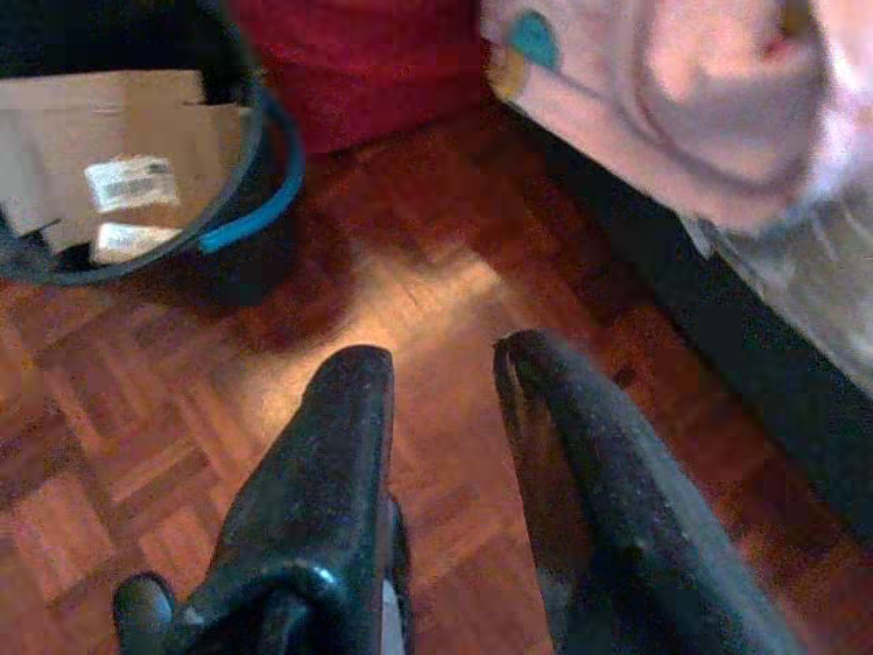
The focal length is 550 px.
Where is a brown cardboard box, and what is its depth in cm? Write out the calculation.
Location: (79, 122)
Endpoints: (114, 72), (124, 222)
Size in pixels = √((124 − 114)² + (222 − 72)²) = 150 px
True size ≈ 16.3 cm
Depth = focal length × true size / size in pixels = 550 × 16.3 / 150 = 59.8 cm
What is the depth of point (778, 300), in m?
0.493
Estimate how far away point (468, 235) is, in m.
0.763
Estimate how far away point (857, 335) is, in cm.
45.4
